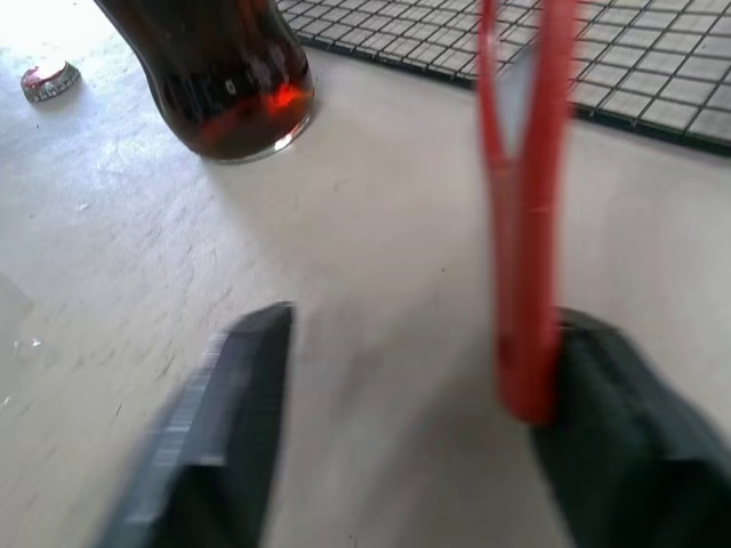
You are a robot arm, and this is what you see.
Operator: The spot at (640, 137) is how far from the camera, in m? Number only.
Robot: 0.130
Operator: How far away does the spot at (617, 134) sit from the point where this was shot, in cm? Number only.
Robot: 13.3
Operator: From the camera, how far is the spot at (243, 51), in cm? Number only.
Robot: 14.3
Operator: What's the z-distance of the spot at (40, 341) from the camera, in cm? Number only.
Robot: 13.6
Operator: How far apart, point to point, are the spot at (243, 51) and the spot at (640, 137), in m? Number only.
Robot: 0.123
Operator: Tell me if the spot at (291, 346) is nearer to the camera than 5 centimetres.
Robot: Nope.
